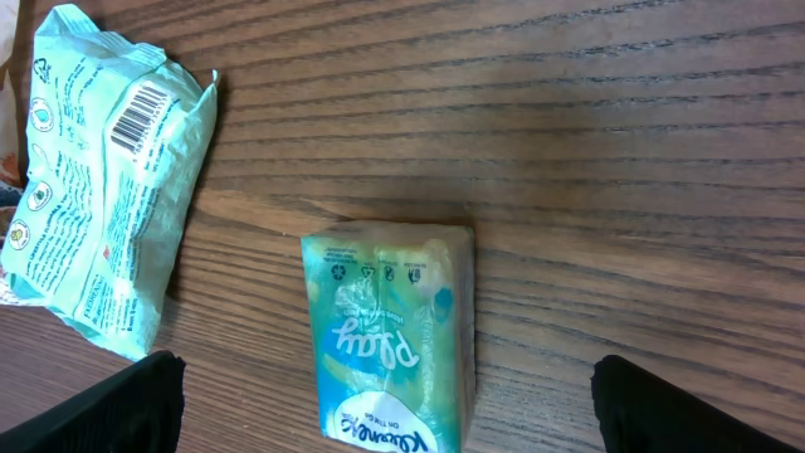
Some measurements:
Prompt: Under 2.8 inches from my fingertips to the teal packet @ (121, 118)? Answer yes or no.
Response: No

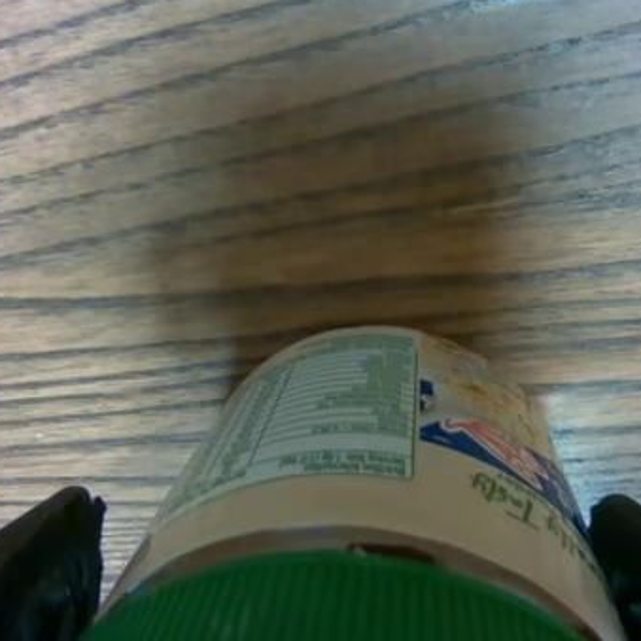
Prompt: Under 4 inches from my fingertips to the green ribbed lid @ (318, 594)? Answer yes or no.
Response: Yes

